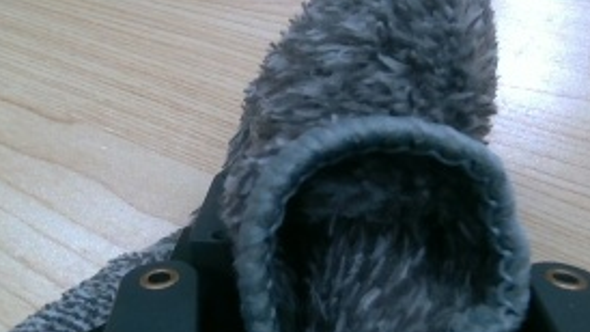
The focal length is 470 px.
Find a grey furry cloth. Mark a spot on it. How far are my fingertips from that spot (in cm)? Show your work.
Where the fingertips would meet: at (332, 210), depth ~ 11.2 cm
Grey furry cloth: at (382, 249), depth ~ 7.3 cm
Forward = object depth - fingertip depth = 7.3 - 11.2 = -3.9 cm
Right of the fingertips ~ 0.5 cm
Down from the fingertips ~ 0.3 cm
Distance = sqrt(forward**2 + right**2 + down**2) = sqrt((-3.9)**2 + 0.5**2 + 0.3**2) = 3.9 cm
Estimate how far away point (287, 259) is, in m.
0.077
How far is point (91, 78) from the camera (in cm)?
16.4
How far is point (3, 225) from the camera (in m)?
0.128
